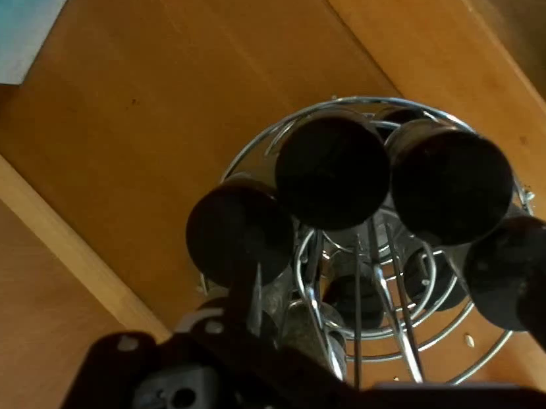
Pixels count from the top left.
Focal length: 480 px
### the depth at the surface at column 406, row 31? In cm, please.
Roughly 38.0 centimetres.

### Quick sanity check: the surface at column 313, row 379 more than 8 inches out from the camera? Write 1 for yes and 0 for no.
0

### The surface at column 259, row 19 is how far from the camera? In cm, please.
Roughly 39.7 centimetres.

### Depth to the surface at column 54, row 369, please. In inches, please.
Roughly 13.9 inches.

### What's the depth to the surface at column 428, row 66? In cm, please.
Roughly 38.3 centimetres.

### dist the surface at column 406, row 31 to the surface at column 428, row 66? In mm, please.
Roughly 33 millimetres.

